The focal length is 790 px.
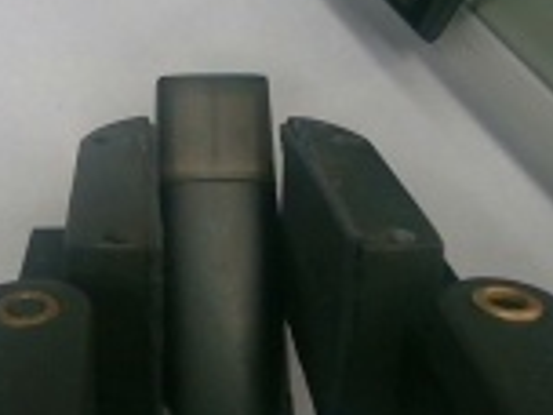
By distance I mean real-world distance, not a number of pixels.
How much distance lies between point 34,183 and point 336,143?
5.6 cm

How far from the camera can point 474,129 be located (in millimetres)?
137

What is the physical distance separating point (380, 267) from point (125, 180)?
0.032m

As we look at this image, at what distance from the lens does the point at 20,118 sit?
5.24 inches

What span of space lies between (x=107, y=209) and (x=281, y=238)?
0.027 m

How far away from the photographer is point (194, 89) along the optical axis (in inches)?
4.48

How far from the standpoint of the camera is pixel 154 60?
13.8 centimetres

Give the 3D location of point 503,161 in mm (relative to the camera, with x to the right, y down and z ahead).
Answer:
(36, -7, 135)

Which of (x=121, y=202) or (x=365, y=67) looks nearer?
(x=121, y=202)

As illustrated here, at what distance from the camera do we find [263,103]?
4.50 inches

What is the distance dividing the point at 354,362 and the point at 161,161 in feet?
0.133

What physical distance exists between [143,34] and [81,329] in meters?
0.082

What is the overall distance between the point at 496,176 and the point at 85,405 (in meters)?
0.091

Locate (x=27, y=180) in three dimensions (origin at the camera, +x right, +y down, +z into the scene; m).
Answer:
(-0.042, -0.005, 0.129)

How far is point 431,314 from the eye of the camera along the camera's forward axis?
0.254ft

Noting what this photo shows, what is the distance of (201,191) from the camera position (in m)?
0.103

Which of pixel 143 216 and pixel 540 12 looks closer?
pixel 143 216

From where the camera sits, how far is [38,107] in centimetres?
13.4

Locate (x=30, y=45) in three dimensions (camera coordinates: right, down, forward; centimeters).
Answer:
(-4.4, -2.9, 13.8)

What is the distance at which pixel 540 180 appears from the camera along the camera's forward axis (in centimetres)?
13.5
